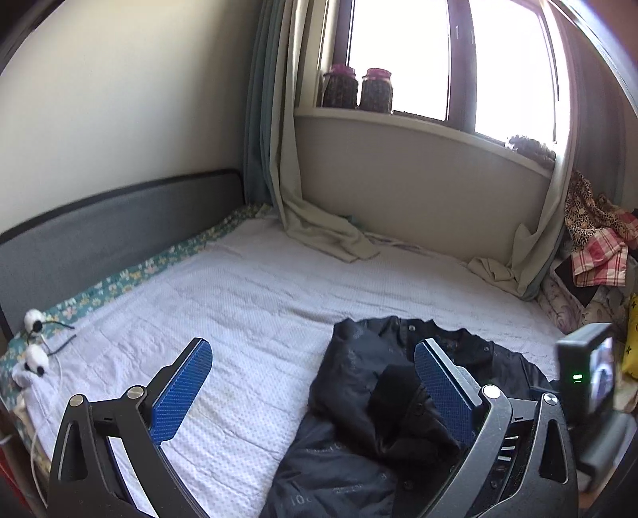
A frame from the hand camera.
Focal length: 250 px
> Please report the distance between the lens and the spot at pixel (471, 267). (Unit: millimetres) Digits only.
879
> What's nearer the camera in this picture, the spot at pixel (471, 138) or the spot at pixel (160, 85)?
spot at pixel (160, 85)
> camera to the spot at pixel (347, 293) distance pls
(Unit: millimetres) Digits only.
648
